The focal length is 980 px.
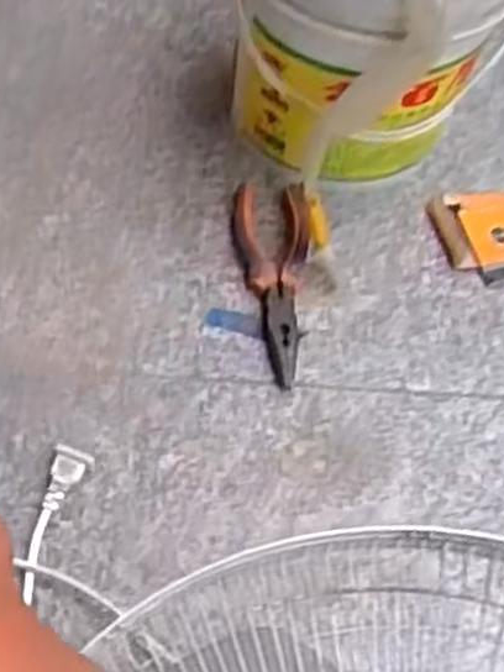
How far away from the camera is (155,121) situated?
824 millimetres

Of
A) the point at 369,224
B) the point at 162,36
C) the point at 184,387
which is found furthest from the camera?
the point at 162,36

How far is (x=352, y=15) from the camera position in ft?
2.105

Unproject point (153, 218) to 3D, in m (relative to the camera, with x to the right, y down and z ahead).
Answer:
(-0.077, -0.090, 0.763)

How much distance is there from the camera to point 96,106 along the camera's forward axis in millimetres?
817

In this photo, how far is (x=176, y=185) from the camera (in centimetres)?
77.8

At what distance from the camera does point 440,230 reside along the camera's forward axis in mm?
775

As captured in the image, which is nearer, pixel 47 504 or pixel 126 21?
pixel 47 504

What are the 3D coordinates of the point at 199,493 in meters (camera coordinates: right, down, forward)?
(-0.035, 0.104, 0.637)

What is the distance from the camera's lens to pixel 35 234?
2.434ft

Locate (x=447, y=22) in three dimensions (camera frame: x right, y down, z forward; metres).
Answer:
(0.117, -0.190, 0.646)

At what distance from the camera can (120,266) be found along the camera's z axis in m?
0.733

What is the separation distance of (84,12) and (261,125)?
0.221 m

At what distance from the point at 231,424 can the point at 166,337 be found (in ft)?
0.273

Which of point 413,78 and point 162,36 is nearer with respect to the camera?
point 413,78

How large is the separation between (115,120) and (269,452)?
0.320 m

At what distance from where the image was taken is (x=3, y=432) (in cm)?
64.0

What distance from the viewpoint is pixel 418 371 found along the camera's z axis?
0.707 m

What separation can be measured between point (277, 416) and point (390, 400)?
0.080 metres

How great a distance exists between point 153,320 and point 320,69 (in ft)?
0.666

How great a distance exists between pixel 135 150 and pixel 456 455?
349mm

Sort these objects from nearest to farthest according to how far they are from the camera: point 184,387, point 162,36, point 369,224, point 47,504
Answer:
point 47,504, point 184,387, point 369,224, point 162,36

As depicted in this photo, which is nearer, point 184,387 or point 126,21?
point 184,387
